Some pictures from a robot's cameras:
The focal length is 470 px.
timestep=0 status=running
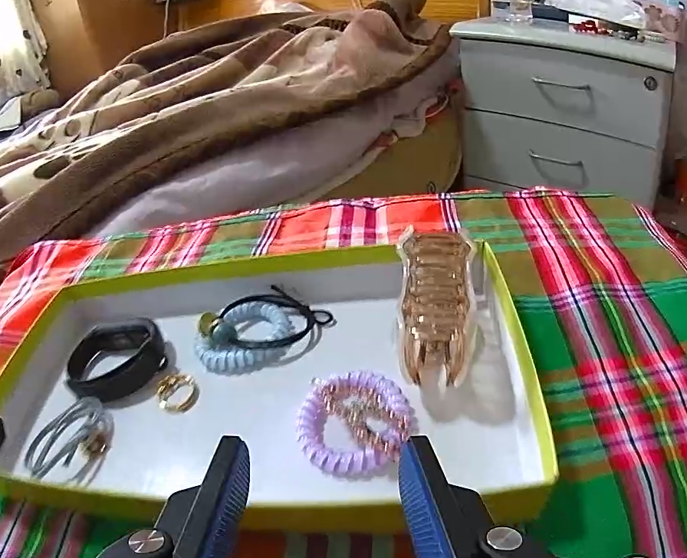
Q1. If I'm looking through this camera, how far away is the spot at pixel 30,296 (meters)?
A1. Depth: 0.335 meters.

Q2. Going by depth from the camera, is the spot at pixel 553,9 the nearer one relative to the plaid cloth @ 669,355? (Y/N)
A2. N.

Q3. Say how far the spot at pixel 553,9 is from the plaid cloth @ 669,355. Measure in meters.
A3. They're about 0.843 meters apart.

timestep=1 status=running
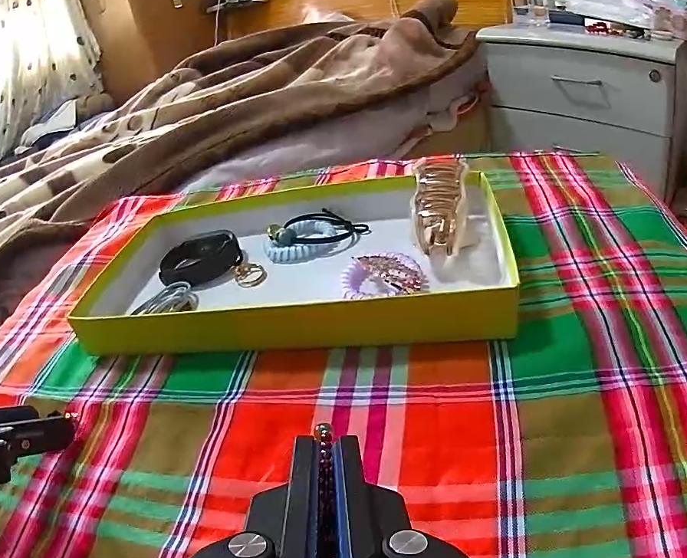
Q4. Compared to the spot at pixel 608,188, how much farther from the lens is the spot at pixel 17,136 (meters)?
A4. About 1.666 meters further away.

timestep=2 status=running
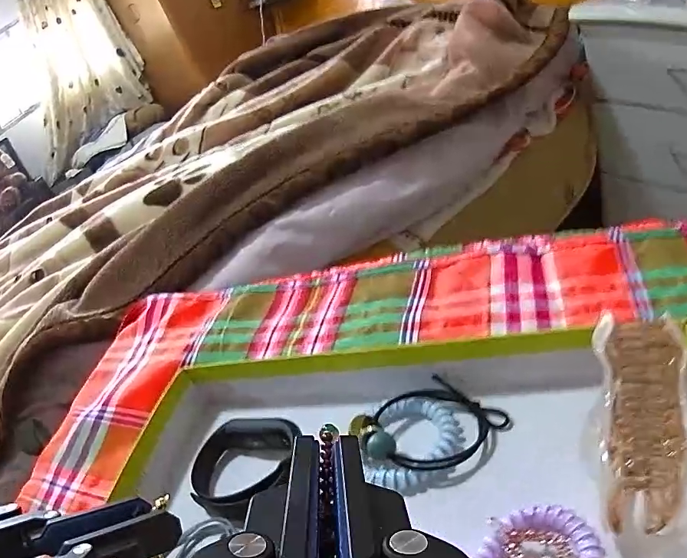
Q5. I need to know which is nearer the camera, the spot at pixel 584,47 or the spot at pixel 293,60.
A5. Should be the spot at pixel 584,47.

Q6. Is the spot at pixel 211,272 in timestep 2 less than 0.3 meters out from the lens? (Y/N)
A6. N.

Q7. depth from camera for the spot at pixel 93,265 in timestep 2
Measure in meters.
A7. 0.613 meters or so.

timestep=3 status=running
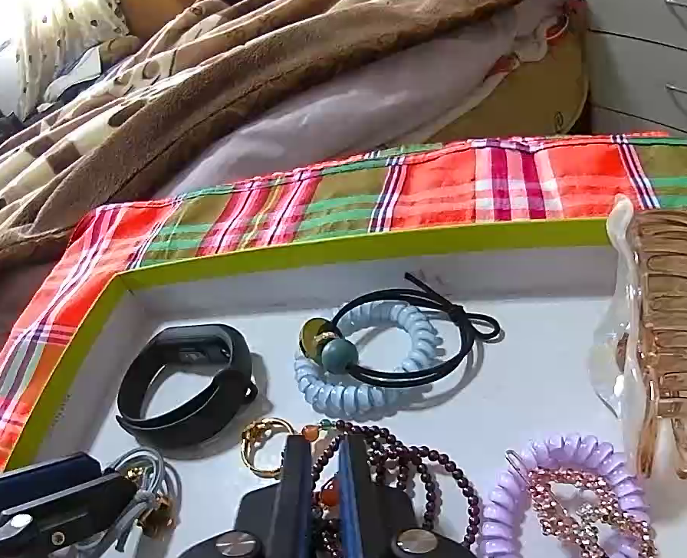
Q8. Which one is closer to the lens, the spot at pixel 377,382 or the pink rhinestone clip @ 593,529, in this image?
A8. It's the pink rhinestone clip @ 593,529.

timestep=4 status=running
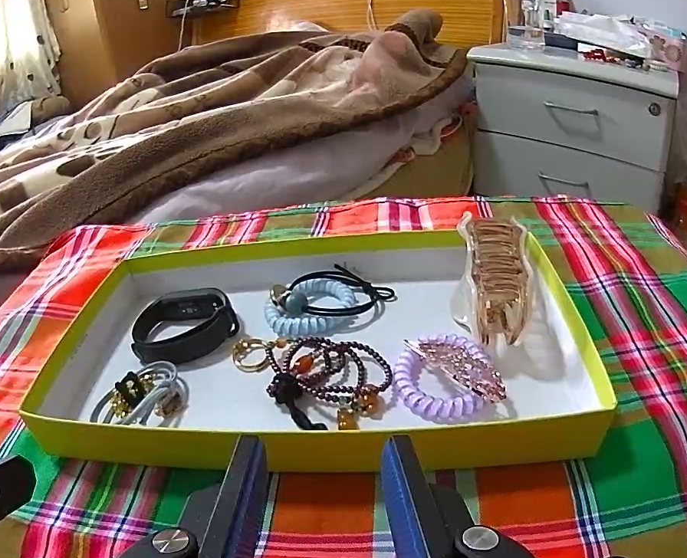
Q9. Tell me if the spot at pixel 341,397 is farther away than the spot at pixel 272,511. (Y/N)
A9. Y.

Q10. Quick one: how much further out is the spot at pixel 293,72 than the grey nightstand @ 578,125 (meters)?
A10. The spot at pixel 293,72 sits 0.309 meters further back.

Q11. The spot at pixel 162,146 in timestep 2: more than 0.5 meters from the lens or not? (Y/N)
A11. Y.

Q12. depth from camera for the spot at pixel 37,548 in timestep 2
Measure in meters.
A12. Its depth is about 0.141 meters.

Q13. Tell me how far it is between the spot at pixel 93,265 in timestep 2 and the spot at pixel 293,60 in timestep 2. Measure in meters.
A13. 0.942 meters

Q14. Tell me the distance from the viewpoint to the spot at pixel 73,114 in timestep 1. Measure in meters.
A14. Maybe 2.111 meters.

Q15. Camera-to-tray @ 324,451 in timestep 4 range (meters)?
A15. I'd estimate 0.178 meters.

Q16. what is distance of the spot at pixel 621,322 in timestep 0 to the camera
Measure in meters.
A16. 0.231 meters from the camera.

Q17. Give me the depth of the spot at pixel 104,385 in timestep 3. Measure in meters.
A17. About 0.211 meters from the camera.

